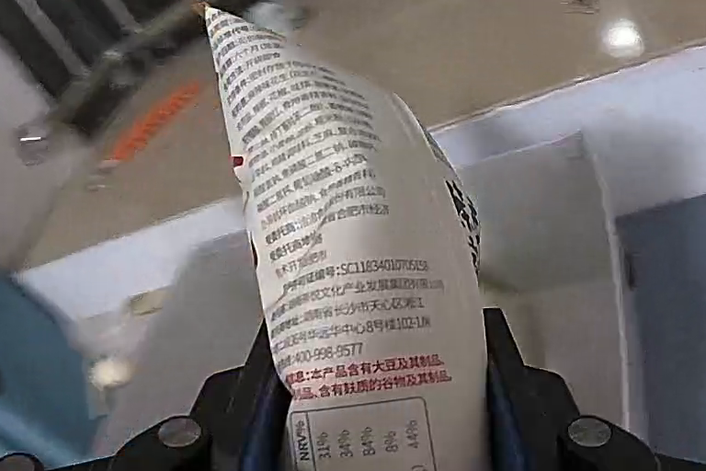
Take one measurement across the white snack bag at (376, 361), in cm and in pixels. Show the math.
True span ≈ 3.6 cm
Edge pixels: (277, 373), (486, 348)
Apparent span = √((486 - 277)² + (373 - 348)²) = 210 px
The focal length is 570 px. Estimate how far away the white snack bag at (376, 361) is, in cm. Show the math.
Distance from the camera = focal length · true span / apparent span = 570 · 3.6 / 210 = 9.8 cm
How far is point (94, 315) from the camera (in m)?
0.62
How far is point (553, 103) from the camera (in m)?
0.33
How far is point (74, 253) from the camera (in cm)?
53.7
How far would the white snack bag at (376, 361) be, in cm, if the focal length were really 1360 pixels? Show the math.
Distance from the camera = focal length · true span / apparent span = 1360 · 3.6 / 210 = 23.3 cm
